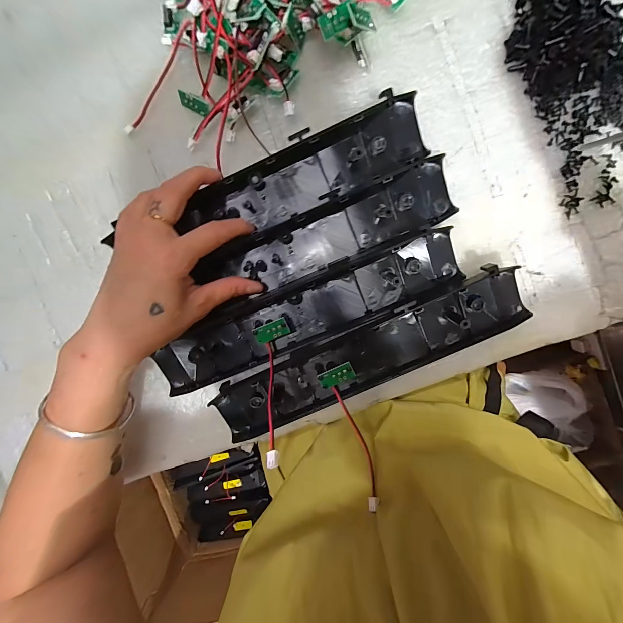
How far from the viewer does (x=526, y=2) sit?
229 millimetres

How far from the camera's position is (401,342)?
261 millimetres

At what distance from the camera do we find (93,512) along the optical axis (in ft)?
0.777

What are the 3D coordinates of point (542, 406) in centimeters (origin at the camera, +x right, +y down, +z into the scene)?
(66.1, 27.1, 84.2)

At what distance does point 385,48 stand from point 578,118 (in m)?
0.165

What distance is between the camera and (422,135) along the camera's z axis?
0.246 meters

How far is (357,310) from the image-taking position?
26.1 cm

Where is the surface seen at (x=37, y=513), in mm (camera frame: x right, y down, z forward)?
(-192, 141, 207)

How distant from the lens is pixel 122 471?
0.838ft

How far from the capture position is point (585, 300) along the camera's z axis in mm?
249

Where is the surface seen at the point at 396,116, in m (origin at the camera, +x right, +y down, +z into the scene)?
(0.068, -0.155, 0.234)

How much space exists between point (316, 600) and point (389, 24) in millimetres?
402

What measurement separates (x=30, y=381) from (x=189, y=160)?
0.268m

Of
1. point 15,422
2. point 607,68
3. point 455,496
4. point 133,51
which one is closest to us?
point 455,496

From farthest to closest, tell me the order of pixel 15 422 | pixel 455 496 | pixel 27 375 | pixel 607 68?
pixel 15 422 → pixel 27 375 → pixel 607 68 → pixel 455 496

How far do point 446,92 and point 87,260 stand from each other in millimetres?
347

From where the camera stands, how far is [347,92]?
0.247m

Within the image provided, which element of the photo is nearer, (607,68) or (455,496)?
(455,496)

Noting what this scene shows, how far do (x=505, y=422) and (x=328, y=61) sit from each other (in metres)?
0.356

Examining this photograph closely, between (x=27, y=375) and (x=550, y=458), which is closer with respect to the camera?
(x=550, y=458)

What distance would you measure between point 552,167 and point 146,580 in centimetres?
119.4

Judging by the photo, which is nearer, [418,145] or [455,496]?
[455,496]

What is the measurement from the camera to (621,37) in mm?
227
